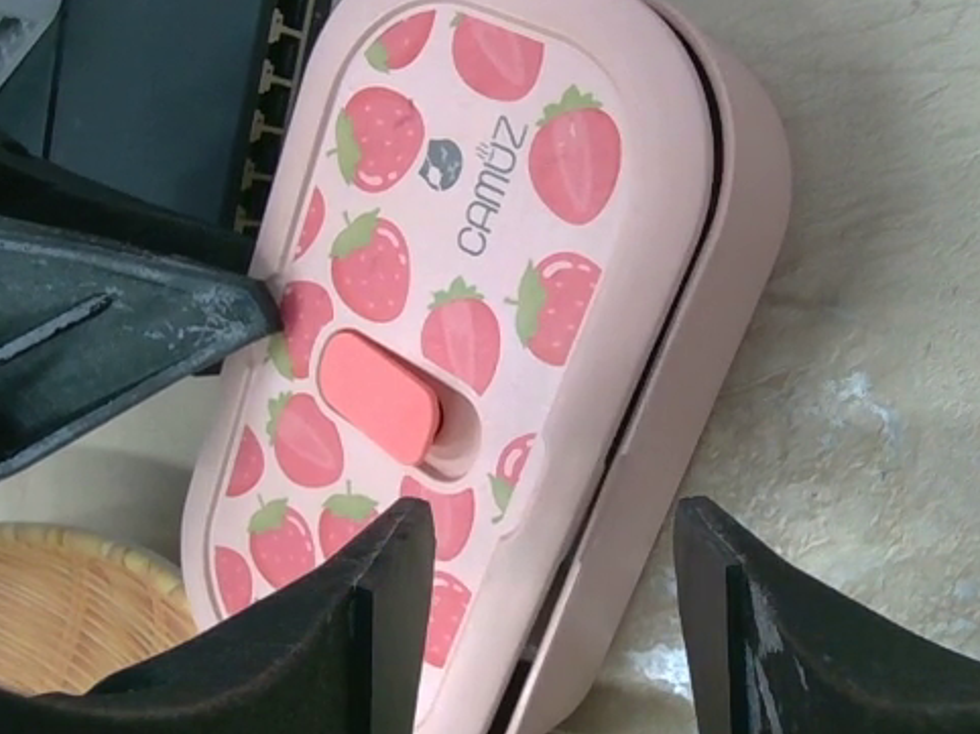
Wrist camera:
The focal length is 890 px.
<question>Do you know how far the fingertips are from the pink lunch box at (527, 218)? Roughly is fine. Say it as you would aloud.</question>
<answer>sixty-three millimetres</answer>
